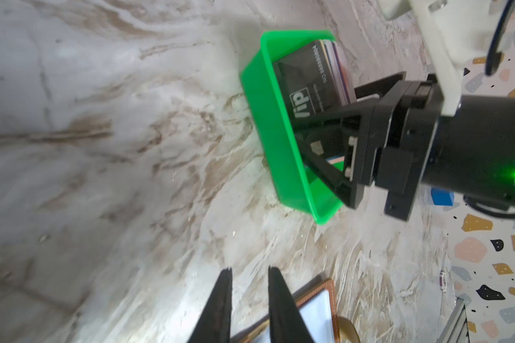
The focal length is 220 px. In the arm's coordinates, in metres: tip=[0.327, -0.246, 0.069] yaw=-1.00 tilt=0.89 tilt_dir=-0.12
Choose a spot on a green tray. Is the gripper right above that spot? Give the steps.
Green tray: at (304, 193)
Where the gripper would land: (192, 258)
Gap right in the picture ≈ 0.063 m
Gap up in the picture ≈ 0.038 m
Picture right, in the arm's axes = (cos(yaw), sin(yaw)) = (cos(-1.00), sin(-1.00)) = (0.540, -0.841)
Picture up, in the arm's axes = (-sin(yaw), cos(yaw)) = (0.841, 0.540)
Move = gap right * picture right + gap up * picture up = 0.063 * (0.540, -0.841) + 0.038 * (0.841, 0.540) = (0.066, -0.032) m
Goal = tip + move = (0.327, -0.246) + (0.066, -0.032) = (0.393, -0.278) m
Length of the move = sqrt(0.066^2 + (-0.032)^2) = 0.073 m
Lined up (within 0.02 m)? 0.073 >= 0.02, so no
